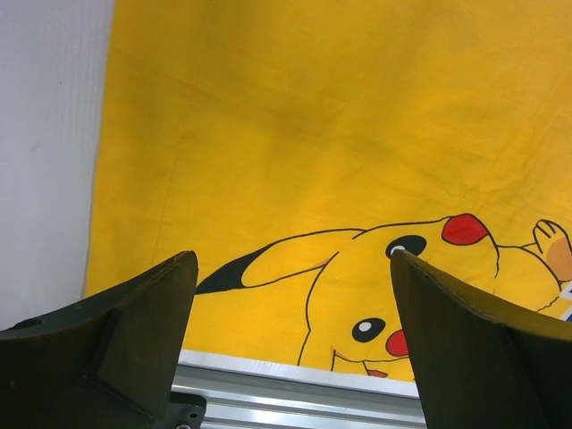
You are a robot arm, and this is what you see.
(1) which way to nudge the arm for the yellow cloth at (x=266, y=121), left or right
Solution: left
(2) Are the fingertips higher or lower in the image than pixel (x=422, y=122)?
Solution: lower
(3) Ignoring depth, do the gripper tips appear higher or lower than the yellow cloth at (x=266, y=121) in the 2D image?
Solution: lower
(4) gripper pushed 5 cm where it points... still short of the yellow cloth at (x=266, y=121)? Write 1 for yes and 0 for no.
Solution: 1
